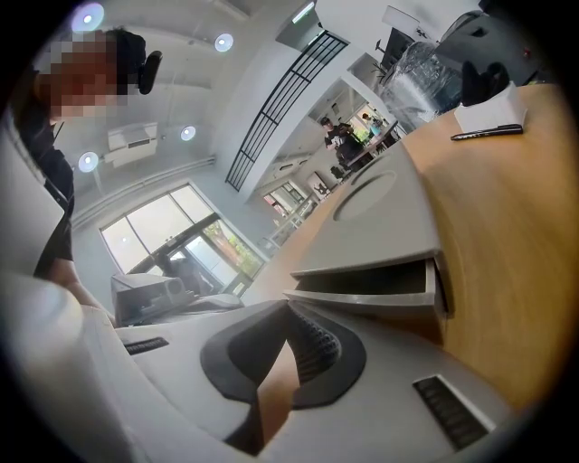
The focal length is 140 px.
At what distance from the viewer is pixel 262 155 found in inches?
176.65

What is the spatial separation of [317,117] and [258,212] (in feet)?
14.671

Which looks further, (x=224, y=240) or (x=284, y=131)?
(x=224, y=240)

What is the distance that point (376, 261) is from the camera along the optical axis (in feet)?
0.236

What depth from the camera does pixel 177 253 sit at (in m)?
3.647

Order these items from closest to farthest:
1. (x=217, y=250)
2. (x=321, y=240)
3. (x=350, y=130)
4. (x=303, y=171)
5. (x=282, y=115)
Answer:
1. (x=321, y=240)
2. (x=350, y=130)
3. (x=282, y=115)
4. (x=217, y=250)
5. (x=303, y=171)

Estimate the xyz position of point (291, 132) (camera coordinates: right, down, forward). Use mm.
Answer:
(72, -2991, 3704)

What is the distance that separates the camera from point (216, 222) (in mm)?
4974

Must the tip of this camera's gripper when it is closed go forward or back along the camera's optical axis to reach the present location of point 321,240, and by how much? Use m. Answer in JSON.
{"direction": "forward", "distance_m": 0.034}

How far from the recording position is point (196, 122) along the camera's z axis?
13.340 feet

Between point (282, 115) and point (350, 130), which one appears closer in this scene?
point (350, 130)

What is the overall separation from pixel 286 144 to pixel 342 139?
265.9 cm

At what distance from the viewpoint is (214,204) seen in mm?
4922

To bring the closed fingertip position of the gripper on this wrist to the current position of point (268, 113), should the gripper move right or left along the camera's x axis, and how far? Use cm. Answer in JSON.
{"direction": "left", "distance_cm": 68.5}

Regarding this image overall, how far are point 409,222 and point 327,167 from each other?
8.408 meters

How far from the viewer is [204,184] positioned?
4967 mm

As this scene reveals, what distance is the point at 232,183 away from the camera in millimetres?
5754

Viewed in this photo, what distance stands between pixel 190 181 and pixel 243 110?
3426mm

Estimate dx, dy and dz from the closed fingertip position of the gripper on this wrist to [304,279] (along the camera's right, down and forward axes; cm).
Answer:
(2.1, -0.6, 1.4)

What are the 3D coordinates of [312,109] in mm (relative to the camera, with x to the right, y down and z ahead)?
(672, -3470, 3191)

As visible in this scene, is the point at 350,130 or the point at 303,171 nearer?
the point at 350,130

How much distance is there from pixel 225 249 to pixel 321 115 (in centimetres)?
605.2

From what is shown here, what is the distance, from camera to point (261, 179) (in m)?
5.171

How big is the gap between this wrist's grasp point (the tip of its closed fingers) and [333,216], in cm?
10.4

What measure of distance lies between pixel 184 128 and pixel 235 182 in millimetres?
2948

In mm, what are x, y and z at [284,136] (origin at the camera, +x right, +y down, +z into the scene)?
(-156, -2956, 3841)

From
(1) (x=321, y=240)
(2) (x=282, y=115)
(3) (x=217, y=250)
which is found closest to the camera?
(1) (x=321, y=240)
